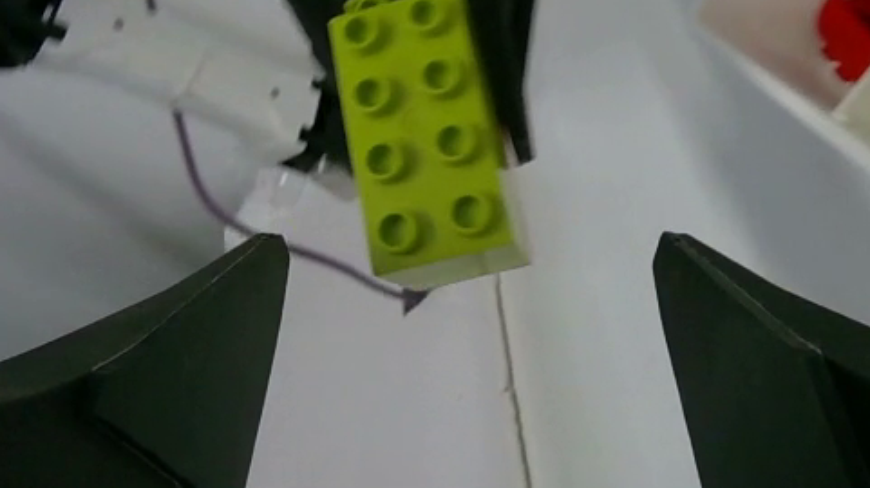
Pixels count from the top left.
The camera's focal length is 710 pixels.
(1) Suppose the picture is shown in a mirror. Does the red plastic brick at 854,44 then appear on the left?
[A] yes
[B] no
Solution: A
(2) In a NumPy image array indexed as img[row, col] with row 0 at the top, is the row index of the red plastic brick at 854,44 smaller than that of the green brick at 424,138?
[A] yes
[B] no
Solution: A
(3) With the camera turning rightward, would whatever is at the centre of the current view leave the shot later or earlier than the red plastic brick at 854,44?
[A] earlier
[B] later
Solution: A
(4) If someone said the red plastic brick at 854,44 is nearer the camera than the green brick at 424,138, would they be wrong or right?
[A] right
[B] wrong
Solution: B
